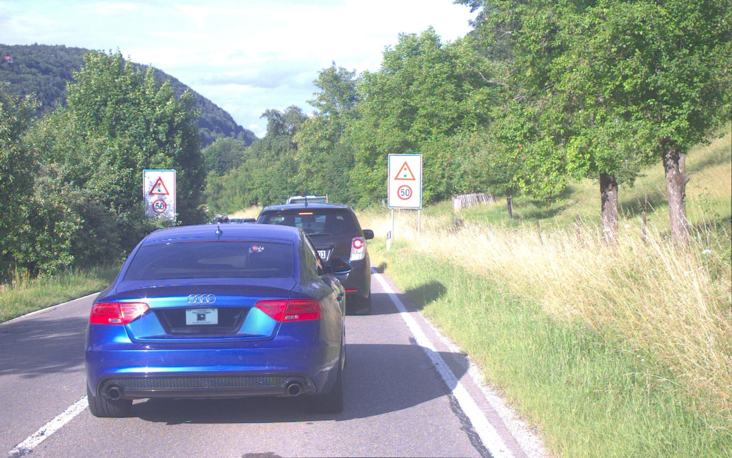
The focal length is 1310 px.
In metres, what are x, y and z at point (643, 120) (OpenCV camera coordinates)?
(4.60, -1.69, 21.48)

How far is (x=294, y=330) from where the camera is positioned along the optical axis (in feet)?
28.1

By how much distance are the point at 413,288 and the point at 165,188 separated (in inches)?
1109

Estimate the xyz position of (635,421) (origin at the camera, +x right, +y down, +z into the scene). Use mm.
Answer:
(1798, 1293, 8638)

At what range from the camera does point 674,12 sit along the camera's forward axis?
2110 centimetres

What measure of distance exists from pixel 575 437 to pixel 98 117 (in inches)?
1973

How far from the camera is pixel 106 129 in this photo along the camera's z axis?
5610 cm

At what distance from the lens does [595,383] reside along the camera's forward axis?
10268 mm

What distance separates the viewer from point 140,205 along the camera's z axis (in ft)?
174

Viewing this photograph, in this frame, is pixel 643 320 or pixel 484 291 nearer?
pixel 643 320

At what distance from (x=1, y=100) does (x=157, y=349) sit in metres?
19.5

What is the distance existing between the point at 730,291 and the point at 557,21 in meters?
14.8

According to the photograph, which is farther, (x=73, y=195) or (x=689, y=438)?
(x=73, y=195)

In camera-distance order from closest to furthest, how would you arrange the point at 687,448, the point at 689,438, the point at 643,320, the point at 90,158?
1. the point at 687,448
2. the point at 689,438
3. the point at 643,320
4. the point at 90,158

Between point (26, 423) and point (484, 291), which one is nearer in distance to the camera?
point (26, 423)

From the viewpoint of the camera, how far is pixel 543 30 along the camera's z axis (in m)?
25.9

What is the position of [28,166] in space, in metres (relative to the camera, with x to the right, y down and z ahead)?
(-6.97, -1.19, 27.14)

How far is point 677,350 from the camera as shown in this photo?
10.4 metres

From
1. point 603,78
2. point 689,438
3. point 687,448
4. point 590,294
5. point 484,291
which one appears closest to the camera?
point 687,448

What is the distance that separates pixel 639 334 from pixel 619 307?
1461mm

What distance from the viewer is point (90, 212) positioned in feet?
145

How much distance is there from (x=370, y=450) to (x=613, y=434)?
5.02ft

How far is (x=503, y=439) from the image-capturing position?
861 centimetres
